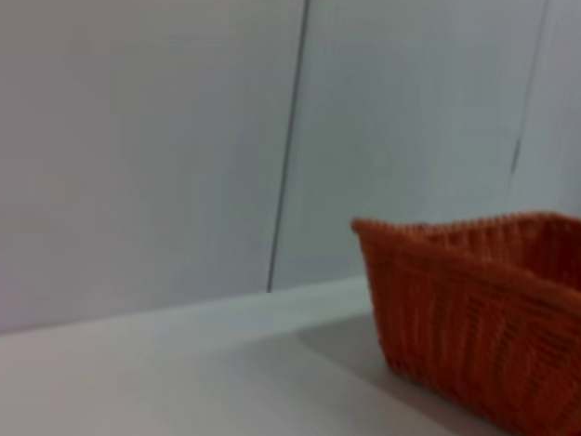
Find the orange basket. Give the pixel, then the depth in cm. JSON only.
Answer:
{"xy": [479, 321], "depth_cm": 37.5}

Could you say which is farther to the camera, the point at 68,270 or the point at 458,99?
the point at 458,99

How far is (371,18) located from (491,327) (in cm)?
30.5

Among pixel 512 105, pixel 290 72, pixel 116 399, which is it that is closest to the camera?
pixel 116 399

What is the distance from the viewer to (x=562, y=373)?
0.345m

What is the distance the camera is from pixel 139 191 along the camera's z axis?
1.421 ft

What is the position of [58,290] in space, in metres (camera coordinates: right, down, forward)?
(-0.170, 0.053, 0.415)

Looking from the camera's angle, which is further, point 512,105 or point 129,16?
point 512,105

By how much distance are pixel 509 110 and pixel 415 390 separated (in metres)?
0.426

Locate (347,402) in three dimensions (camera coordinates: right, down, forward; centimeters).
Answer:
(3.9, 12.8, 39.6)

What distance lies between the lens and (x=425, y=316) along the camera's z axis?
1.330 ft

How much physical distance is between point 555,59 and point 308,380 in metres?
0.567

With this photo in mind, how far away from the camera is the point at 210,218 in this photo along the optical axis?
0.482 meters

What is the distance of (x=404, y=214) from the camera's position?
64.6cm

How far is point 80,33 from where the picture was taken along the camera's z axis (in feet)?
1.230

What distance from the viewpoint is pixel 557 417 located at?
360 mm

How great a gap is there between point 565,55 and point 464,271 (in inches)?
20.62

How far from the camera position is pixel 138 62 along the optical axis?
405mm
